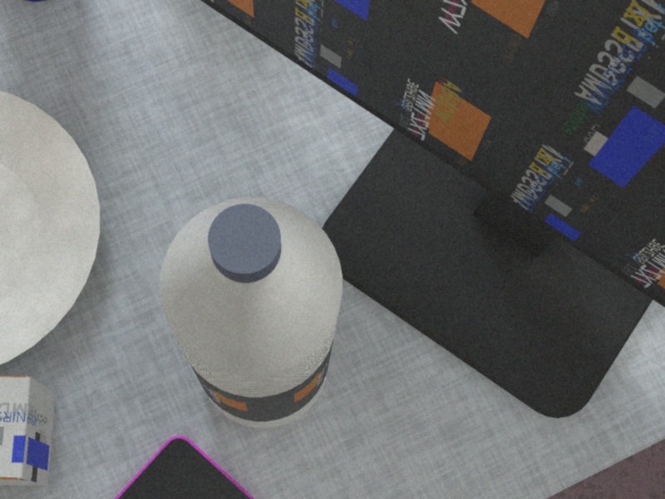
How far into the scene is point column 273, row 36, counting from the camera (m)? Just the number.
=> 0.688
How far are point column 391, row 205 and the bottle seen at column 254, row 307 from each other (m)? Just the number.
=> 0.309
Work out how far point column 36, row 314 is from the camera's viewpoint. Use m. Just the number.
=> 0.729
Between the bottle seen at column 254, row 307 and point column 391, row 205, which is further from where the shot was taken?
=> point column 391, row 205
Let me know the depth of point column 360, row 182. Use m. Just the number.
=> 0.769
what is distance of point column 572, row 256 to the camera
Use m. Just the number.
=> 0.760
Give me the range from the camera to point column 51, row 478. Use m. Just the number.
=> 0.716
